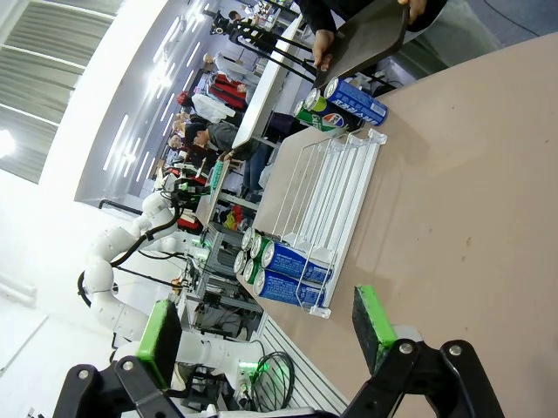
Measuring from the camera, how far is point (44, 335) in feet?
10.689

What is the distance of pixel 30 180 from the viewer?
3811mm

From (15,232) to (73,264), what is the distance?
1.143m

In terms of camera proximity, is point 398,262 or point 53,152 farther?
point 53,152

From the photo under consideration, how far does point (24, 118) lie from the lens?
12.138 feet

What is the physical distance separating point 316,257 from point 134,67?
515.6 cm

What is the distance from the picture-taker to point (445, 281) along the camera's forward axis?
36.8 cm

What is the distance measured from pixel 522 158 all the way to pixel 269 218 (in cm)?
86.1

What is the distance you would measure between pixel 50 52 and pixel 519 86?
597.7 centimetres

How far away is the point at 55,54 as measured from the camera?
3.745 m

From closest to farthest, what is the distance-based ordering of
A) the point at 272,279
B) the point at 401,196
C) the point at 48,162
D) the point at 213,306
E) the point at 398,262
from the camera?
the point at 398,262 < the point at 401,196 < the point at 272,279 < the point at 213,306 < the point at 48,162

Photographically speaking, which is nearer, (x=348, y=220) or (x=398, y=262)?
(x=398, y=262)

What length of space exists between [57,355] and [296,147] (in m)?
4.094

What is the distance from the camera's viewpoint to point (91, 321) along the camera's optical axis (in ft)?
13.199

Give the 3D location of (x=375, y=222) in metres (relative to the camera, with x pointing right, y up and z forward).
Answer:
(0.170, -0.007, 0.552)

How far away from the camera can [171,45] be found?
5.532 metres

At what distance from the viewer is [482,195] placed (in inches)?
13.88

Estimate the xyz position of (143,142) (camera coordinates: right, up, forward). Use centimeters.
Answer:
(-303.2, 168.5, 636.6)

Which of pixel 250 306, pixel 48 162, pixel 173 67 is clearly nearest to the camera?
pixel 250 306

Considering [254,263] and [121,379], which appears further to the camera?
[254,263]

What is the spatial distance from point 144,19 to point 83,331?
4994mm

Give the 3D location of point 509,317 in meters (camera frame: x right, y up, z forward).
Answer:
(0.248, -0.107, 0.266)

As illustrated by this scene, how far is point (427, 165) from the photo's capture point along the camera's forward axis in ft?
1.532
